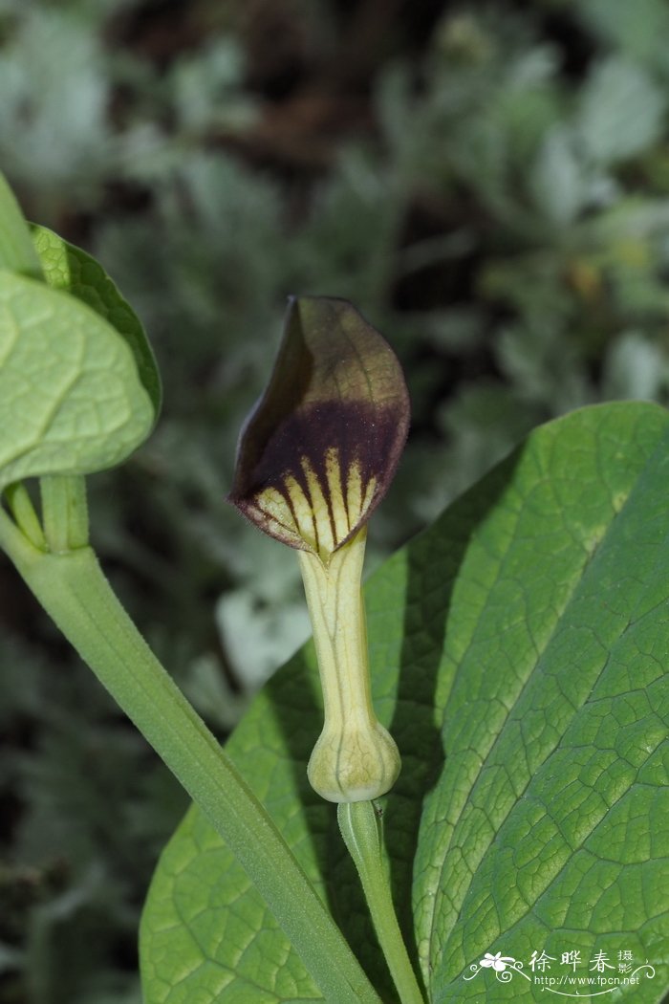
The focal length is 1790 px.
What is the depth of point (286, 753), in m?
0.18
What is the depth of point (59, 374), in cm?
13.0
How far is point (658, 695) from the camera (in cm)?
15.0
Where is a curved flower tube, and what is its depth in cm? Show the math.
Location: (330, 510)
Opposite edges: (318, 297), (346, 799)
Span in the image = sqrt((346 - 318)**2 + (799 - 297)**2) = 503 px
Physical span ~ 4.0 cm
Depth = focal length * physical span / span in the image = 1790 * 4.0 / 503 = 14.2 cm
